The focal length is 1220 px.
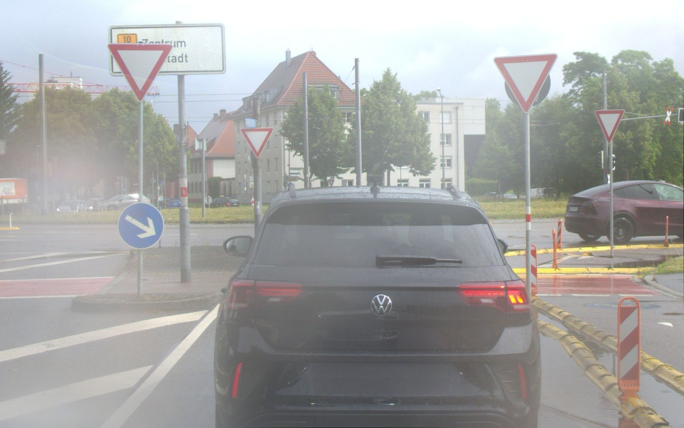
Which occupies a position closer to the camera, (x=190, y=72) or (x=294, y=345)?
(x=294, y=345)

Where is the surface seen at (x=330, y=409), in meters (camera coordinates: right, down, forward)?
(-0.05, 0.98, 6.04)

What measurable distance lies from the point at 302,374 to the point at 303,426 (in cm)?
26

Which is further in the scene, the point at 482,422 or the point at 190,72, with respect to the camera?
the point at 190,72

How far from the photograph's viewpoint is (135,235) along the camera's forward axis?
50.6ft

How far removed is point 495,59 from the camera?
15704mm

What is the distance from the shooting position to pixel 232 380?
20.0 ft

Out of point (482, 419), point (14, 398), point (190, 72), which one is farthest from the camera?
point (190, 72)

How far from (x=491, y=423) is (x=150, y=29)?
1463cm

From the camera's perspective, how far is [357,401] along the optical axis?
6008 mm

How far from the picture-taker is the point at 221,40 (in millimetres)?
19691

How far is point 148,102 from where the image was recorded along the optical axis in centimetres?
1558

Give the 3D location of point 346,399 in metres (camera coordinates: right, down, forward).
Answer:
(0.04, 0.94, 6.08)

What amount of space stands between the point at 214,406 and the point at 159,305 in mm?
570

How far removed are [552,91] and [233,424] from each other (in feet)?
33.9

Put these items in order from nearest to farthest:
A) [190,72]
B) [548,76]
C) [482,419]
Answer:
[482,419]
[548,76]
[190,72]

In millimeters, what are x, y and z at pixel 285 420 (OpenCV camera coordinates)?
(-272, 1042, 6070)

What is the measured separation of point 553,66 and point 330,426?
10262 mm

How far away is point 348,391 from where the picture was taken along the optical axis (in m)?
6.01

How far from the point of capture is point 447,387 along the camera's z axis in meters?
5.97

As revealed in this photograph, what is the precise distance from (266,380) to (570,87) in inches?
404

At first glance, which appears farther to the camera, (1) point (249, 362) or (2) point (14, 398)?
(2) point (14, 398)

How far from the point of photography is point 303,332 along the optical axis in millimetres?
6117
